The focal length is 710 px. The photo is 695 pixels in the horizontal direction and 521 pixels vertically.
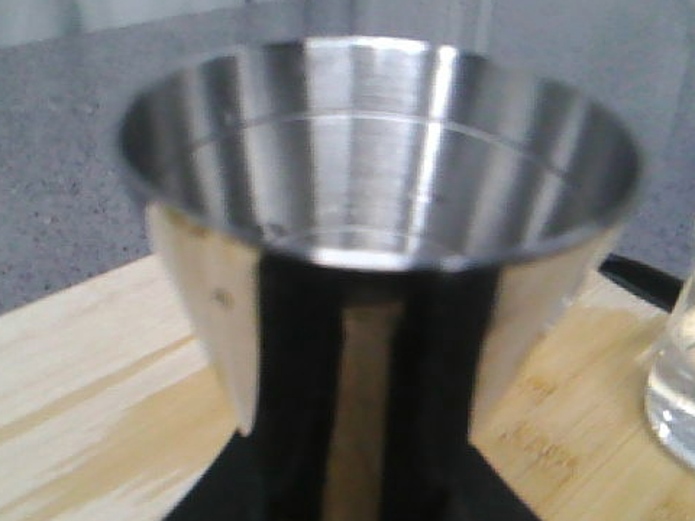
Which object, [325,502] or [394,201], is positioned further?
[394,201]

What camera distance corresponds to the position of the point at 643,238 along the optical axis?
0.32 meters

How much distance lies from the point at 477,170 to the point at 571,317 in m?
0.16

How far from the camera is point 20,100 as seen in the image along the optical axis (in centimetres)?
42.0

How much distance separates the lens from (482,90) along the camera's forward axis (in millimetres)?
96

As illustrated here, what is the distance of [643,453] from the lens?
0.644ft

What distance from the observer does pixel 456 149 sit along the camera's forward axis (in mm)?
99

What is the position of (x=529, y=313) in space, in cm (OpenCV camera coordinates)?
(1.5, 0.4, 6.0)

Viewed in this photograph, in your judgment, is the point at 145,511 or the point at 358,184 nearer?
the point at 358,184

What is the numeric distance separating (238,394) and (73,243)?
0.25 m

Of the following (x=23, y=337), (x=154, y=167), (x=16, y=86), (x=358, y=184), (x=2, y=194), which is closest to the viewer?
(x=154, y=167)

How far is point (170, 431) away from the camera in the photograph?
0.20 meters

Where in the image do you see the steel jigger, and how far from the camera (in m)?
(380, 198), 0.104 m

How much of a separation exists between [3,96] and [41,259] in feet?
0.60

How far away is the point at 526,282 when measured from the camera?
0.183ft

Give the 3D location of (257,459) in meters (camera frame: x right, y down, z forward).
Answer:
(-0.010, 0.022, 0.082)

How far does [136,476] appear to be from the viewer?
0.605ft
